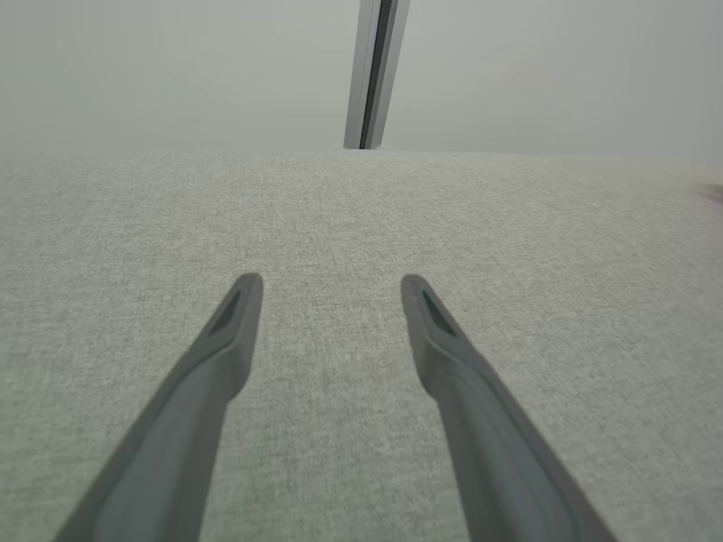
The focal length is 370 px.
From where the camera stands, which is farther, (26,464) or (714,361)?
(714,361)

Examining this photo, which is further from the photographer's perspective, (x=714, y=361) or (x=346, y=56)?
(x=346, y=56)

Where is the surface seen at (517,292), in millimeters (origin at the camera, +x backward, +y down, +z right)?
(-186, 11, 77)

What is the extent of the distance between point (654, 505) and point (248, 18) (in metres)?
0.60

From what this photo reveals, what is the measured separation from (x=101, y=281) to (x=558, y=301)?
0.22 m

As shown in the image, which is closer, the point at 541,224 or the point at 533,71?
the point at 541,224

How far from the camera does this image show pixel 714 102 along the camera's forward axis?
0.74 metres

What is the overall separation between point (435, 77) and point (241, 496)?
2.109ft

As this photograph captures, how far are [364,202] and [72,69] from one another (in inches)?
19.60

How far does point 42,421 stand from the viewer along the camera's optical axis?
112 millimetres

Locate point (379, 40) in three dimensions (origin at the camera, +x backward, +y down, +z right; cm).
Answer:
(-55.5, -35.9, 2.7)

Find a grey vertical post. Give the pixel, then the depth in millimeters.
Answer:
(375, 76), 594 millimeters

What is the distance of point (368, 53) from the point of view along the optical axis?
0.55 metres

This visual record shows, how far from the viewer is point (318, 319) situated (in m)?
0.16

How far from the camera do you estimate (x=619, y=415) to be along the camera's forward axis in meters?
0.14

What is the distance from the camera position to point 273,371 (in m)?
0.14

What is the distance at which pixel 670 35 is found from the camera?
24.78 inches

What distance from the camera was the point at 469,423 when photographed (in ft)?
0.22
